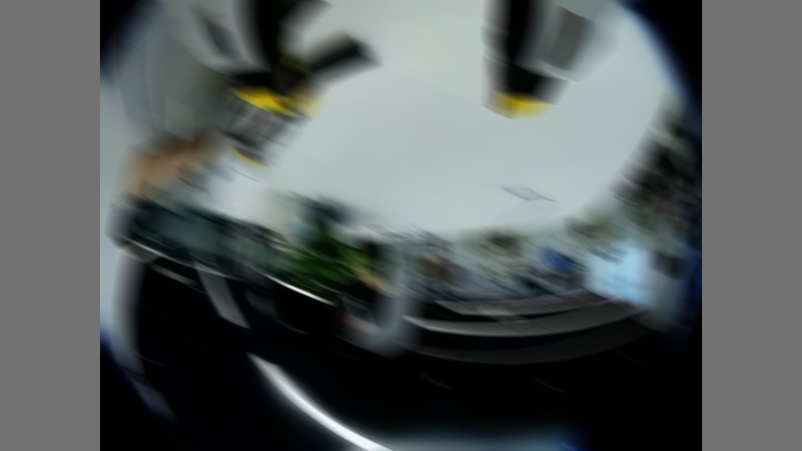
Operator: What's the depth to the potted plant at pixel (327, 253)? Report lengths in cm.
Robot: 74
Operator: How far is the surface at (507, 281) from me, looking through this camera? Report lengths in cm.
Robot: 387
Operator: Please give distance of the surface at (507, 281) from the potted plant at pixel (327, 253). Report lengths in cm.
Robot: 459
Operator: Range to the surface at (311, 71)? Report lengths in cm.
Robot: 20
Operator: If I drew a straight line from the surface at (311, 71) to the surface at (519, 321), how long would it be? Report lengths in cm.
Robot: 556
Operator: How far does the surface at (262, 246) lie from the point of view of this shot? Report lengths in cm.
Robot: 158
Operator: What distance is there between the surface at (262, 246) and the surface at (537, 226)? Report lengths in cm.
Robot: 215
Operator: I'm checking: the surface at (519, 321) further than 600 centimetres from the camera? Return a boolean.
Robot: False
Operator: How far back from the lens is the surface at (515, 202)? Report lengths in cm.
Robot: 59
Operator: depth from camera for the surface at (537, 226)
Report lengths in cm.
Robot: 84
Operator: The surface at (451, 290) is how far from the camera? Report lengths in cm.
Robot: 437
